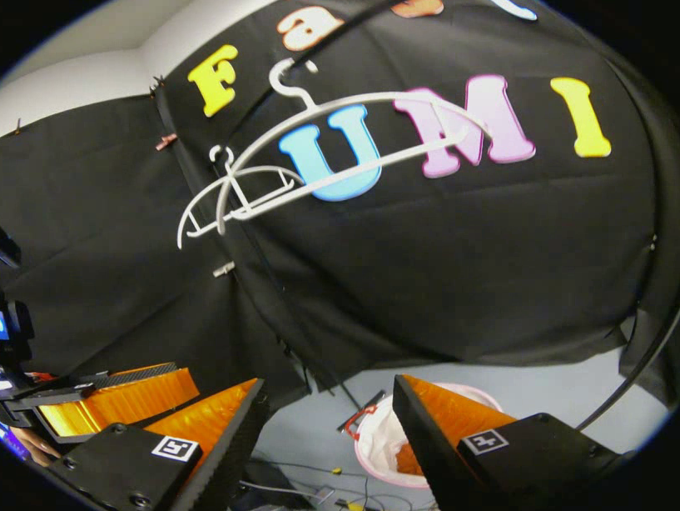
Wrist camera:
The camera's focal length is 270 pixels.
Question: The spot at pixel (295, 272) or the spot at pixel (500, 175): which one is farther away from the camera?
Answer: the spot at pixel (295, 272)

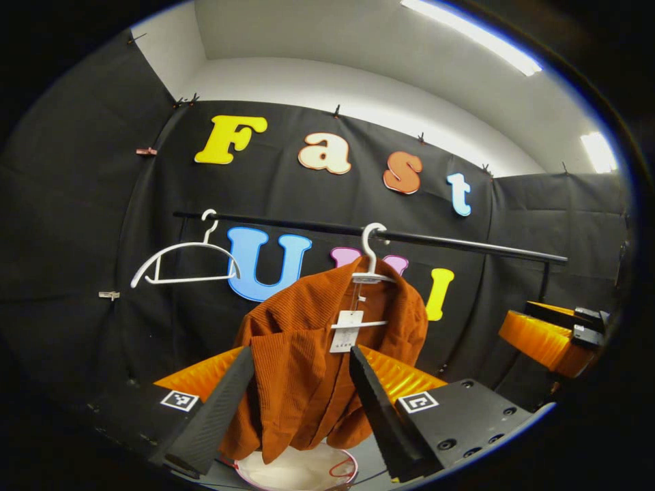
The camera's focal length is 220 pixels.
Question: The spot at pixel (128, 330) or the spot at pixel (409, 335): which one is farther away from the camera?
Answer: the spot at pixel (128, 330)

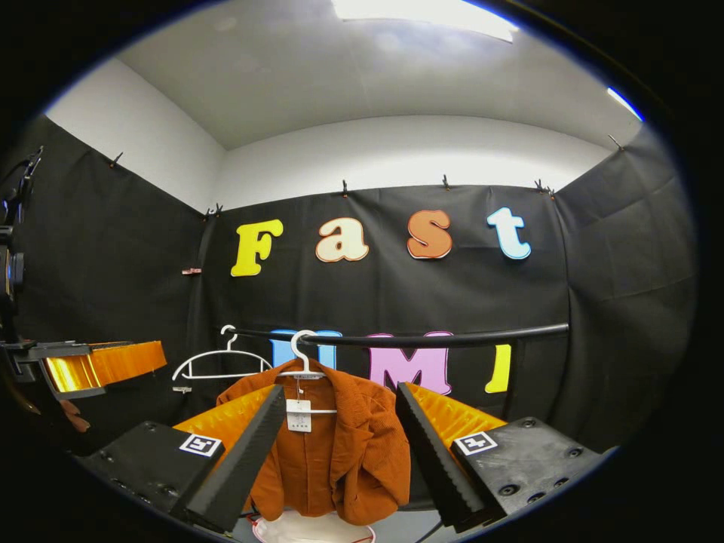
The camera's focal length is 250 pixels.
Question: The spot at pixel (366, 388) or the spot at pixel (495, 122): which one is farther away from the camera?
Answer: the spot at pixel (495, 122)

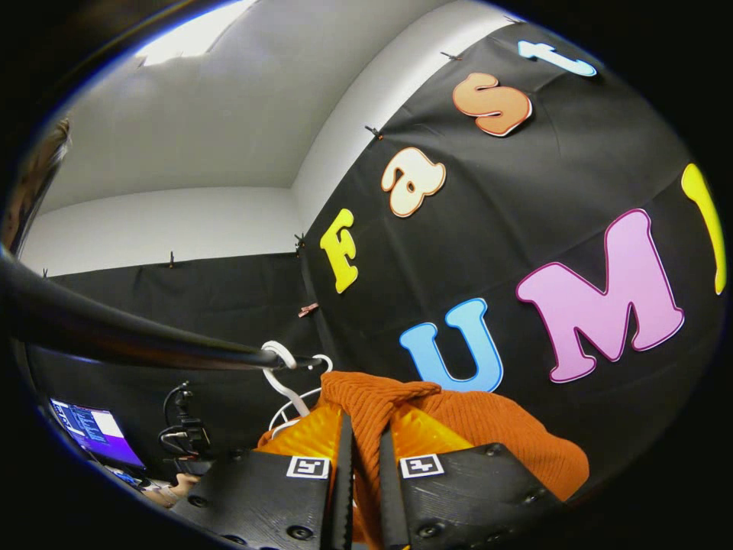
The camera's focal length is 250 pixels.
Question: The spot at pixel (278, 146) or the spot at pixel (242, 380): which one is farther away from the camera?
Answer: the spot at pixel (278, 146)

